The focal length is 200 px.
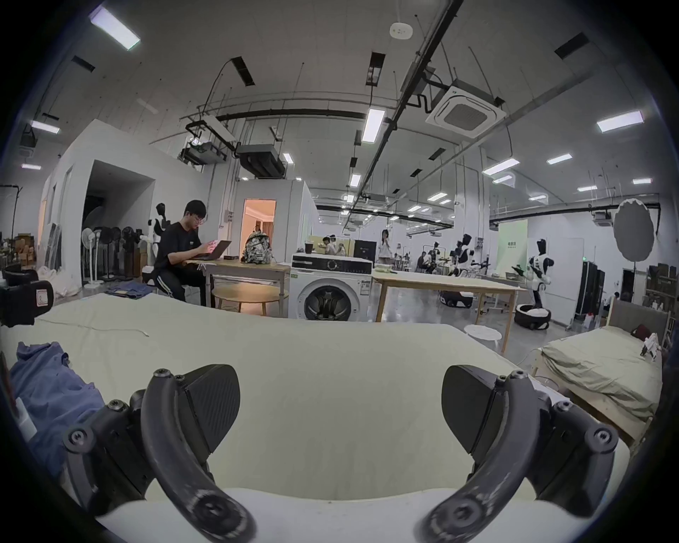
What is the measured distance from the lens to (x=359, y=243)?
8.410 metres

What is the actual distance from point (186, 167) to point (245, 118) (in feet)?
7.974

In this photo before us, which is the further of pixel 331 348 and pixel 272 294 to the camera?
pixel 272 294

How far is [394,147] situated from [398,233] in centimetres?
365.6

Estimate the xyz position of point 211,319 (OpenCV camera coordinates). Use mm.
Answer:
(-562, 208, 752)

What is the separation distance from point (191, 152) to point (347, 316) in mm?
6170

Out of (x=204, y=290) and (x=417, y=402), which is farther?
(x=204, y=290)

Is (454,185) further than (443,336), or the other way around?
(454,185)

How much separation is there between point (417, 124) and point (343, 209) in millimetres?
4623

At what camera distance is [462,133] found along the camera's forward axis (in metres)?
2.617

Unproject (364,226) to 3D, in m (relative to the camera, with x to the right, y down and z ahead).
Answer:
(1.105, -1.951, 8.582)

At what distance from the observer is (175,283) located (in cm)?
128.4

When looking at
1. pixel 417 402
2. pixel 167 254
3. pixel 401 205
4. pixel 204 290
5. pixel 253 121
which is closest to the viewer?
pixel 417 402

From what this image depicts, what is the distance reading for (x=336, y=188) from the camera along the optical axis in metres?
8.681

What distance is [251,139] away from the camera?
18.668ft

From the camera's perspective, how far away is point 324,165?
8451 mm

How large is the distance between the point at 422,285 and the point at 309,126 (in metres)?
6.960

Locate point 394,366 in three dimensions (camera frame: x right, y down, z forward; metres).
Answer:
(0.176, 0.300, 0.579)

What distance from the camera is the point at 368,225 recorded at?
8.573m

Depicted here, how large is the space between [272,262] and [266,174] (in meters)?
5.299

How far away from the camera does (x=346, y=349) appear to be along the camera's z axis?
67.6cm

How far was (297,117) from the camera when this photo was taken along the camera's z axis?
17.311 ft

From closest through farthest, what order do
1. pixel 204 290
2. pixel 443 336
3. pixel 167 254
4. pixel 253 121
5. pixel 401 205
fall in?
1. pixel 443 336
2. pixel 167 254
3. pixel 204 290
4. pixel 253 121
5. pixel 401 205
